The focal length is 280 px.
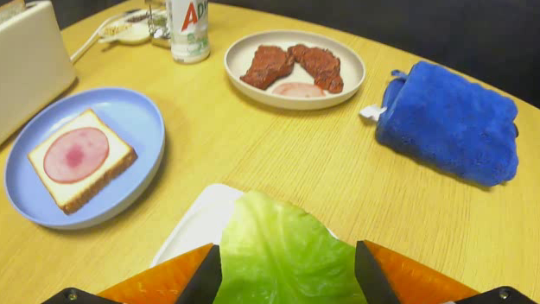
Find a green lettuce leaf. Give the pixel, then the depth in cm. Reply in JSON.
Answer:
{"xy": [284, 283], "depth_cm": 16.0}

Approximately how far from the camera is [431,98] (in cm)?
27.1

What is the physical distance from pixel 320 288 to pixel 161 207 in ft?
0.509

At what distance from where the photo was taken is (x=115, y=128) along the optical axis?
0.288 m

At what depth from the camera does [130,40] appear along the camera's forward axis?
1.430 feet

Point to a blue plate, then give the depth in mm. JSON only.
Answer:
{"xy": [124, 115], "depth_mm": 302}

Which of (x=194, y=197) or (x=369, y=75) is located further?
(x=369, y=75)

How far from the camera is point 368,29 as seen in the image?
1.867ft

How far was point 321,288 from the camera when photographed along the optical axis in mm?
157

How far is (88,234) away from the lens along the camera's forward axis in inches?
7.96

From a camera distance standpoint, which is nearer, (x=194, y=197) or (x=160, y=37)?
(x=194, y=197)

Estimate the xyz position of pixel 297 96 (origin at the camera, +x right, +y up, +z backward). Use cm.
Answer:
(3.4, 7.9, -34.0)

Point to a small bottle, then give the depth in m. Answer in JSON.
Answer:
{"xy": [187, 9], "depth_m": 0.335}

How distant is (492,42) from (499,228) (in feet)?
1.713

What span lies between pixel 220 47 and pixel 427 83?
1.150 ft

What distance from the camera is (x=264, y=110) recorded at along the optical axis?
13.37 inches

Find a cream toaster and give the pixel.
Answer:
[4,73]

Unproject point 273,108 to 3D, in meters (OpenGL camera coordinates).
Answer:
(0.004, 0.062, -0.343)

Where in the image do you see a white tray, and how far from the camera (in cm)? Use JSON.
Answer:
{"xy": [193, 226], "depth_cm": 21.7}

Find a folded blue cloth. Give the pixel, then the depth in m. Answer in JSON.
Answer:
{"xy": [447, 123], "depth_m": 0.259}

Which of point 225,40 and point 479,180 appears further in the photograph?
point 225,40

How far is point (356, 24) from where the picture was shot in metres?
0.572

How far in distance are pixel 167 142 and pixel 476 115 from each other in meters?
0.357
